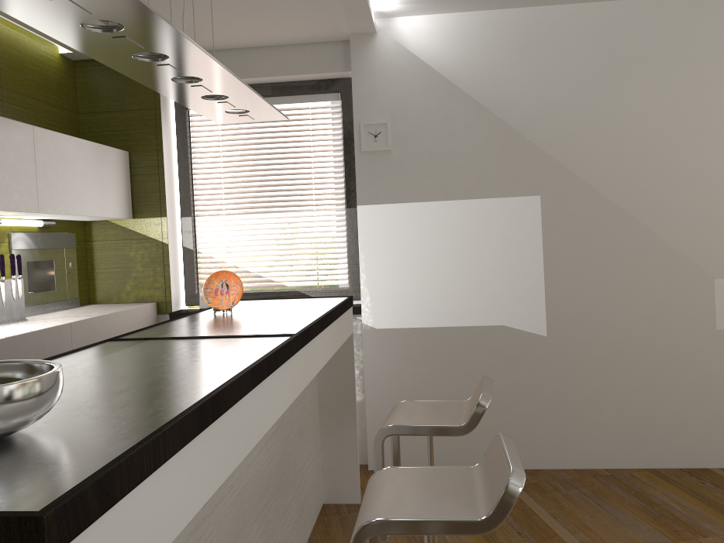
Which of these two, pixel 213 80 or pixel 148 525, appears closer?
pixel 148 525

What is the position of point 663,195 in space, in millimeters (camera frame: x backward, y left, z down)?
(-4001, -1753, -442)

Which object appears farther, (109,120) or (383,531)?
(109,120)

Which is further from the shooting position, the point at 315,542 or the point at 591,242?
the point at 591,242

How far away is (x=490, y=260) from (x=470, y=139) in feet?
2.41

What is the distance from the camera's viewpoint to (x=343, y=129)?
4448 millimetres

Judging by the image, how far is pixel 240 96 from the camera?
8.42ft

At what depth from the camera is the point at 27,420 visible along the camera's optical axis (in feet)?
3.60

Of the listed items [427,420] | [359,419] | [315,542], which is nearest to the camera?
[427,420]

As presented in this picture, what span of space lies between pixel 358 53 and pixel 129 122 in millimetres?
1543

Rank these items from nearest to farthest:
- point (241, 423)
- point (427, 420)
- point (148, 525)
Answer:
point (148, 525) → point (241, 423) → point (427, 420)

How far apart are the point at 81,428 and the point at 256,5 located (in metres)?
2.90

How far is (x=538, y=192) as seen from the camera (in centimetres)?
408

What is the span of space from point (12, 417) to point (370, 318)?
3213mm

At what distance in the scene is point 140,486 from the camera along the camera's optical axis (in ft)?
3.42

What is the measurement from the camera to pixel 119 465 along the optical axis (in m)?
0.97

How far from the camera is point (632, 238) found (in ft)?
13.2

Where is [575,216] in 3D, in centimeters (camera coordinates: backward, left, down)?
(-406, -126, -33)

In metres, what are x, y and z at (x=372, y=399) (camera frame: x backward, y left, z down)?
(-4.24, -0.06, 0.79)

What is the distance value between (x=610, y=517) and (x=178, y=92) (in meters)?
2.82

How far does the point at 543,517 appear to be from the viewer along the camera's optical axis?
3456 mm

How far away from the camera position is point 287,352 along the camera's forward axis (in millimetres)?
2056

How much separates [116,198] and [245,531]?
261 centimetres
